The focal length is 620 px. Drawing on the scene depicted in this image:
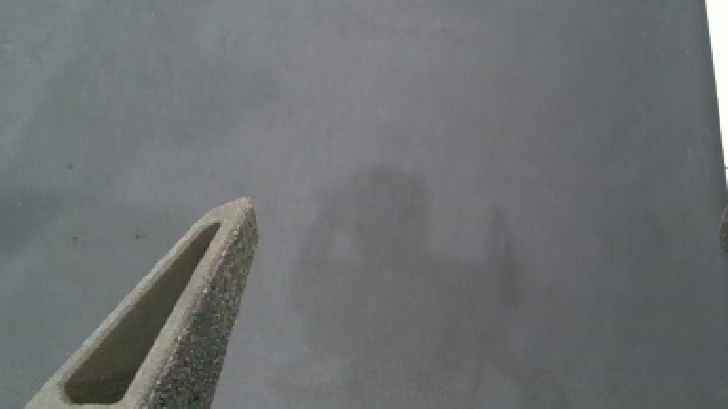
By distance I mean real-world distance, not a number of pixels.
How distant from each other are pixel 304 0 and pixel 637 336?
30.9 centimetres

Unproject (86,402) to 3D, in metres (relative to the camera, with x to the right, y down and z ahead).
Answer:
(-0.037, 0.026, 0.084)

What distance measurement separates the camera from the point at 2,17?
16.12 inches

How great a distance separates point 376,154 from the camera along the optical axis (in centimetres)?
39.2

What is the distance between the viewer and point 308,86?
406 millimetres

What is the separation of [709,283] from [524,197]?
0.13 meters

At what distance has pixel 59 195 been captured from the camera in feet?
1.21

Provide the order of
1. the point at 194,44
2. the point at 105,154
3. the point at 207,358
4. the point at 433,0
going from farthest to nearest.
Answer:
the point at 433,0
the point at 194,44
the point at 105,154
the point at 207,358

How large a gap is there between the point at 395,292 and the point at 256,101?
0.487 feet

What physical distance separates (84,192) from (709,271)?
387 mm

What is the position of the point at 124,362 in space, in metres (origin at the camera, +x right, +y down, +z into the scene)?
(-0.034, 0.023, 0.090)

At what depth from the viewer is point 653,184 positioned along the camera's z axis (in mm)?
398

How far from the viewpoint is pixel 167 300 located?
3.94 inches

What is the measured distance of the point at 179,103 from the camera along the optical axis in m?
0.40

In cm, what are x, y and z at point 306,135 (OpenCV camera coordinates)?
(-3.4, -4.2, 39.3)

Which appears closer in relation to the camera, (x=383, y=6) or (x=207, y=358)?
(x=207, y=358)

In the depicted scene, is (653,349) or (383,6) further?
(383,6)

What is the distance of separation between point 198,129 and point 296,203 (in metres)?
0.08

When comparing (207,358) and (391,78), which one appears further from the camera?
(391,78)

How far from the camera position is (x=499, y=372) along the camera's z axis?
34.6cm

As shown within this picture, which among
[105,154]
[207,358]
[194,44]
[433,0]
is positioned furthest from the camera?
[433,0]

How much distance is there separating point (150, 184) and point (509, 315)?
223mm

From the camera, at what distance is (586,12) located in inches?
17.57
